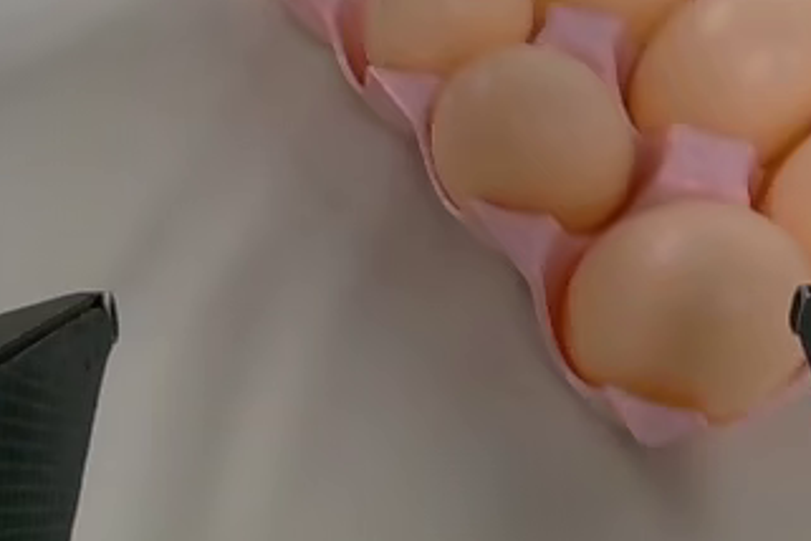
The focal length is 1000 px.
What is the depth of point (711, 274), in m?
0.165
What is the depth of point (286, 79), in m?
0.276
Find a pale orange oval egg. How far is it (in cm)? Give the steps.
Pixel: (680, 297)
Edge pixels: (659, 404), (721, 206)
Size in pixels = sqrt((721 - 659)^2 + (404 - 206)^2) = 207 px
Physical size: about 3.6 cm
Depth = focal length * physical size / size in pixels = 1000 * 3.6 / 207 = 17.4 cm
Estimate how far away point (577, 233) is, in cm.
19.0
